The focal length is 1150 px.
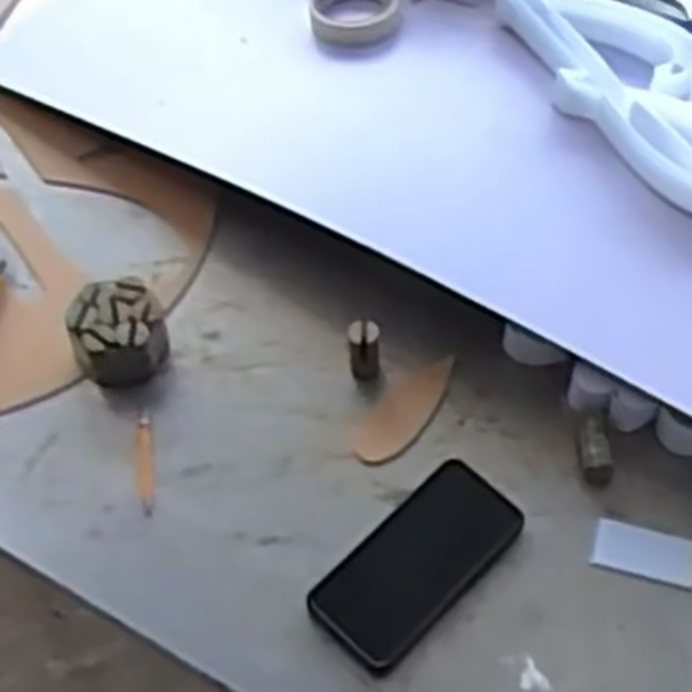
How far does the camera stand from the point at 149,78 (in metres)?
1.11

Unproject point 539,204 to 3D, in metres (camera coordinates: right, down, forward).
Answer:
(0.178, -0.130, 1.038)

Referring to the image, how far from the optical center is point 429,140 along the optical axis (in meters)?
1.09

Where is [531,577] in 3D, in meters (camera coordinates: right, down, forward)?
(0.140, 0.173, 0.862)

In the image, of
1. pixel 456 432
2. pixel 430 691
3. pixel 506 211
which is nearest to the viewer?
pixel 430 691

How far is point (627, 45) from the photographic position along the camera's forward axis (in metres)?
1.07

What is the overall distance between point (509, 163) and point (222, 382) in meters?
0.33

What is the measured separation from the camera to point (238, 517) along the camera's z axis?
0.90 m

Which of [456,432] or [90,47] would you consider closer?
[456,432]

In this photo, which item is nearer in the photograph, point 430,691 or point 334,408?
point 430,691

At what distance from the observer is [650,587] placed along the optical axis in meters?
0.85

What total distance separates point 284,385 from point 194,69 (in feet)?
1.19

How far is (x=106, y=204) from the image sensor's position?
1.07m

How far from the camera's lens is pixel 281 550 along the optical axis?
88.9 centimetres

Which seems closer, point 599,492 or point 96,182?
point 599,492

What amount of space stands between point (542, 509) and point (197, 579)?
10.34 inches

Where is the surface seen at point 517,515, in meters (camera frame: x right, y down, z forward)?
(0.133, 0.130, 0.885)

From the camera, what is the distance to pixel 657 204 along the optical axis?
995 millimetres

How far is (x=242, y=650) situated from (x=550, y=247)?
0.43 m

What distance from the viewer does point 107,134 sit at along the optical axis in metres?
1.07

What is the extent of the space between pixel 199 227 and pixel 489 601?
0.42 m

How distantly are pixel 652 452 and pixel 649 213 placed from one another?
219mm

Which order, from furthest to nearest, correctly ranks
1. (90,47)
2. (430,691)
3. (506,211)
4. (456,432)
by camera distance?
(90,47) > (506,211) > (456,432) > (430,691)
